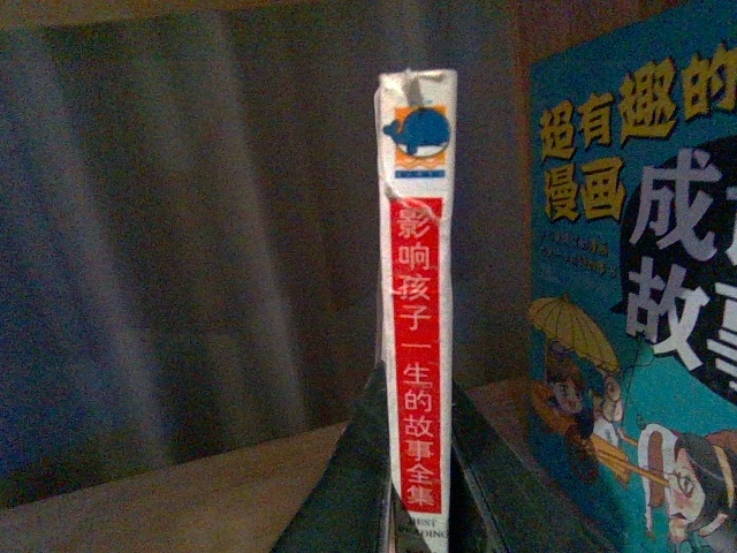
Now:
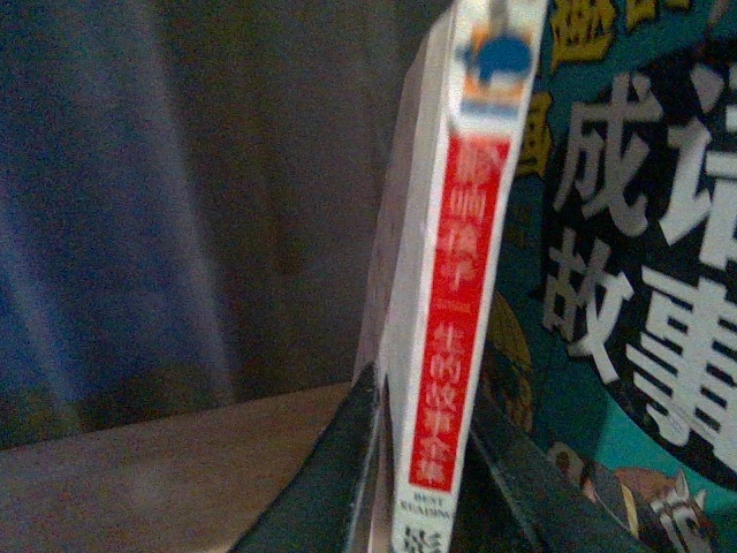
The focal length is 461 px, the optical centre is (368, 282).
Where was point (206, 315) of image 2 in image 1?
[276, 351]
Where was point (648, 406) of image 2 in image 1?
[731, 382]
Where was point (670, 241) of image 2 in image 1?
out of view
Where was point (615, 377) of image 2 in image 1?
[699, 364]
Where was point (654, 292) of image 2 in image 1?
[727, 299]
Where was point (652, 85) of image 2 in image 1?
[711, 158]
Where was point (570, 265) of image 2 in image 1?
[649, 284]
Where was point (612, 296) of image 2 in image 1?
[690, 305]
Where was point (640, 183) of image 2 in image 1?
[707, 224]
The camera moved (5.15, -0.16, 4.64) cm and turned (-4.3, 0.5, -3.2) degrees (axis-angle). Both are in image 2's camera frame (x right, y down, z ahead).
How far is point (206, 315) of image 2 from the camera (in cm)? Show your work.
In image 1: (276, 351)
Lens distortion: small
Corrected for the turn = (276, 351) rotated by (4.3, -0.5, 3.2) degrees = (270, 311)
Shift in x = 270 - 206 = 64 px
Pixels from centre = 270 - 368 = -98 px
Depth = (focal length * move right - pixels from centre * move ahead) / shift = (461 * 5.15 - (-98) * 4.64) / 64 = (2374.15 - (-454.72)) / 64 = 2828.87 / 64 = 44.2 cm
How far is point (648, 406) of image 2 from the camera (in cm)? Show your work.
In image 1: (731, 382)
Lens distortion: small
Corrected for the turn = (731, 382) rotated by (4.3, -0.5, 3.2) degrees = (714, 365)
Shift in x = 714 - 648 = 66 px
Pixels from centre = 714 - 368 = 346 px
Depth = (focal length * move right - pixels from centre * move ahead) / shift = (461 * 5.15 - 346 * 4.64) / 66 = (2374.15 - 1605.44) / 66 = 768.71 / 66 = 11.6 cm
